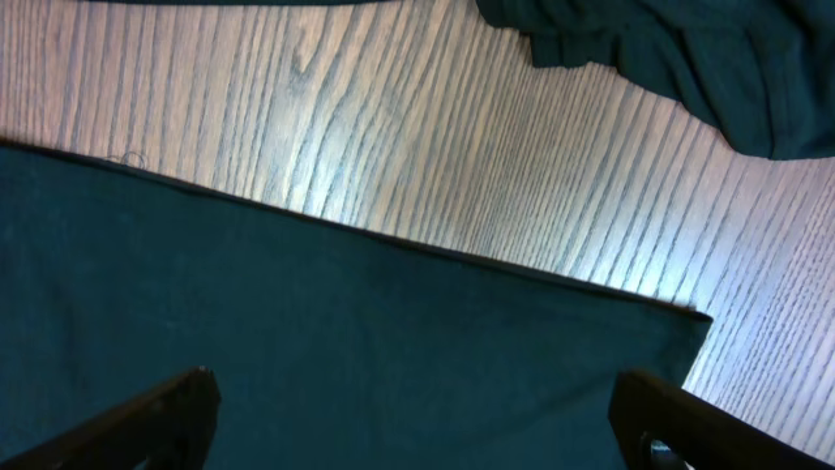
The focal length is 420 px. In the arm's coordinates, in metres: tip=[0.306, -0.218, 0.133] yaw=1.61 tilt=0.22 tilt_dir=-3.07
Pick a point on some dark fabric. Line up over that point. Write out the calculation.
Dark fabric: at (405, 357)
Going straight down, the gripper lands at: (417, 243)
Error right in the image ≈ -0.007 m
Error up in the image ≈ -0.068 m
Image right, in the arm's axes = (cos(yaw), sin(yaw)) = (cos(1.61), sin(1.61)) = (-0.039, 0.999)
Image up, in the arm's axes = (-sin(yaw), cos(yaw)) = (-0.999, -0.039)
Move = error right · image right + error up · image up = -0.007 · (-0.039, 0.999) + (-0.068) · (-0.999, -0.039) = (0.068, -0.004) m
Target = tip + move = (0.306, -0.218) + (0.068, -0.004) = (0.374, -0.222) m
Length of the move = √(0.068² + (-0.004)²) = 0.068 m
Lined up to begin with (within 0.02 m)? 0.068 ≥ 0.02, so no
